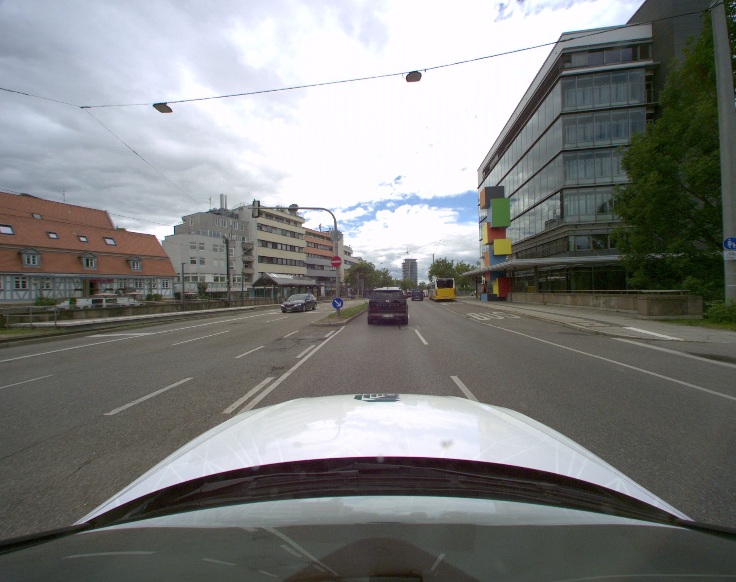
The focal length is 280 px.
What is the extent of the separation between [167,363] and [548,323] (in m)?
13.4

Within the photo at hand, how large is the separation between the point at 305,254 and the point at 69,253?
1946 inches

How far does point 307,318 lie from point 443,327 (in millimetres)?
8314

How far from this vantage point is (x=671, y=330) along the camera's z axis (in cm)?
871

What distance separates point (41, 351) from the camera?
27.7 feet

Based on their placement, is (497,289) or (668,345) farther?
(497,289)

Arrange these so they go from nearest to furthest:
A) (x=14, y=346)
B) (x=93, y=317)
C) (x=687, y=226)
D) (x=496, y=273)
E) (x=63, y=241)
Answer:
(x=14, y=346) < (x=687, y=226) < (x=93, y=317) < (x=496, y=273) < (x=63, y=241)

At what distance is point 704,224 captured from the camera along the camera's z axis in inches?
459

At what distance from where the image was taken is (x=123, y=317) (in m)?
17.6

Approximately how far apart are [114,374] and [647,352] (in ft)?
38.5

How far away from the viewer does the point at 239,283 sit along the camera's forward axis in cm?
6085

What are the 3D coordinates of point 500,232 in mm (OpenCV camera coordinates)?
(13502, -5975, 29269)

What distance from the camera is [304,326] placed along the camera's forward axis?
1224 cm

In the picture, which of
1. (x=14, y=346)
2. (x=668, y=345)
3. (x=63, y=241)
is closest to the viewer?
(x=668, y=345)

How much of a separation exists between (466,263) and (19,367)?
6724cm

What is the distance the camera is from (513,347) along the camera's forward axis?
7.34 meters

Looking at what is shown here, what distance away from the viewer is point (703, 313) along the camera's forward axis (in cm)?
959

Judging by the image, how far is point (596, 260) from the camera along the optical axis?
20823mm

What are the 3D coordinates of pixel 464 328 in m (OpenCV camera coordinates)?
(3.71, 1.56, 11.12)

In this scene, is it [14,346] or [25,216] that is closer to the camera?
[14,346]

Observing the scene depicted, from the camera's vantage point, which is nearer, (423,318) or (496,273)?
(423,318)

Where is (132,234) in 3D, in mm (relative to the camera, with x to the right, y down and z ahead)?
(-36974, -8392, 42356)

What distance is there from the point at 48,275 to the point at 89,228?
10531 mm
